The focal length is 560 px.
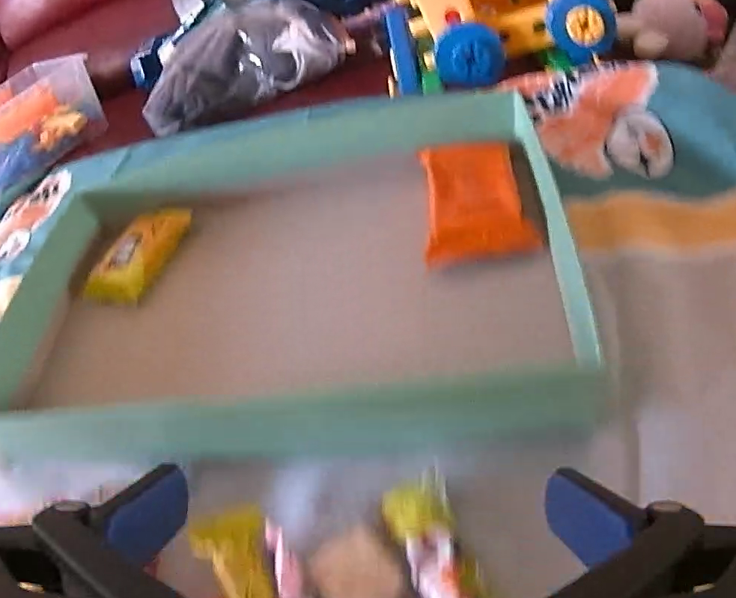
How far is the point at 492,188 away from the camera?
345 millimetres

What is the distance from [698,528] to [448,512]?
0.16 meters

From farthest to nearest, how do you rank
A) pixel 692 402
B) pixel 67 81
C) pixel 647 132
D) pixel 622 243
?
pixel 67 81
pixel 647 132
pixel 622 243
pixel 692 402

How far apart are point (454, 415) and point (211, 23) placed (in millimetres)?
669

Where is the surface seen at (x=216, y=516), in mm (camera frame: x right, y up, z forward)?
(-79, -111, 265)

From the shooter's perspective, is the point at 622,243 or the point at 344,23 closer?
the point at 622,243

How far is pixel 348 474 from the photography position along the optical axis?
0.861ft

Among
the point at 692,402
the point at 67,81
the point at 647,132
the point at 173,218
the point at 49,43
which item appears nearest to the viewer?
the point at 692,402

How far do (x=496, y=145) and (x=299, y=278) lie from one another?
16.7cm

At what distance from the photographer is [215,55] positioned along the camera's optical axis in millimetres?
650

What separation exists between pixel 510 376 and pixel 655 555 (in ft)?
0.48

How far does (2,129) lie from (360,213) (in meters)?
0.65

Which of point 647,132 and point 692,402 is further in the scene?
point 647,132

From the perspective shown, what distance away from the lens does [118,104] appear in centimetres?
91.4

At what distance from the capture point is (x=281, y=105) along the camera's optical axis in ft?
2.18

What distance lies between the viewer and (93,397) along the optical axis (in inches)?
13.52

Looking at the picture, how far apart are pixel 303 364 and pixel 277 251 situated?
0.348 ft

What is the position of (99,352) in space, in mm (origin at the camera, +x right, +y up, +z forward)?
(-195, -37, 371)

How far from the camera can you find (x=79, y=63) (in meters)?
0.75

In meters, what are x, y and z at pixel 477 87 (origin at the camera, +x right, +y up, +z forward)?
(0.108, 0.212, 0.520)

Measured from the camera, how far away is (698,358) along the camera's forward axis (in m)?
0.25

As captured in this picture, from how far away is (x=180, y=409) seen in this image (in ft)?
0.80

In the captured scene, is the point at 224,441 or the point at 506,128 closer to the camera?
the point at 224,441
